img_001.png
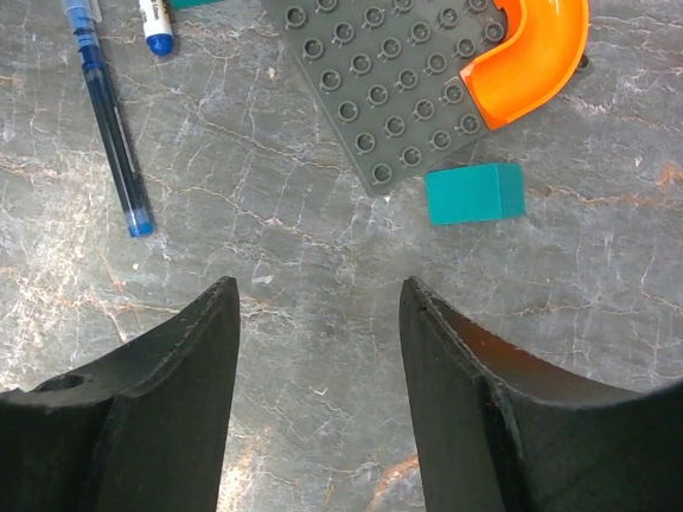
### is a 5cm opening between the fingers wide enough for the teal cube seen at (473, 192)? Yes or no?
Yes.

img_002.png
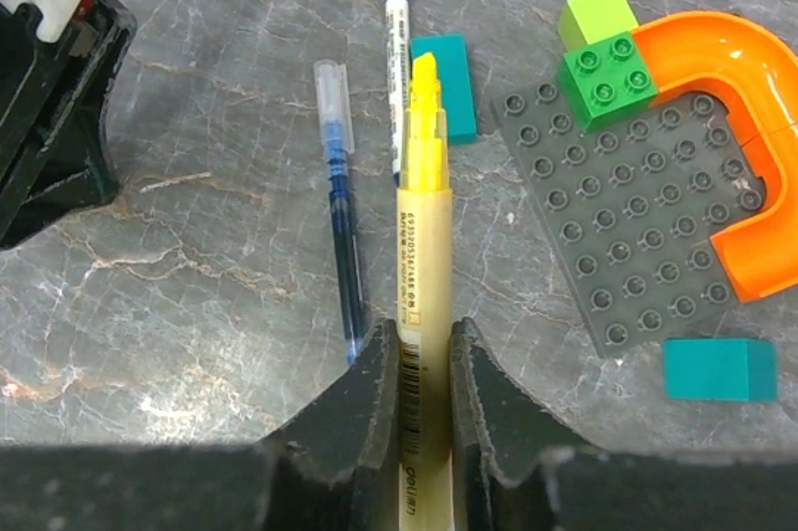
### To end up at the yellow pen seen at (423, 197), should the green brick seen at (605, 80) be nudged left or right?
Left.

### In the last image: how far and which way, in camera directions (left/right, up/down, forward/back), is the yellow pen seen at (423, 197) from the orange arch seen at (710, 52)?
Left by 12.2cm / down by 7.9cm / back by 15.5cm.

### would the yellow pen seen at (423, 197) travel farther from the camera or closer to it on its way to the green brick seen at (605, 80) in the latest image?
Farther.

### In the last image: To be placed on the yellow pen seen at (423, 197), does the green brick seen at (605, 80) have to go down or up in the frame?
Down.

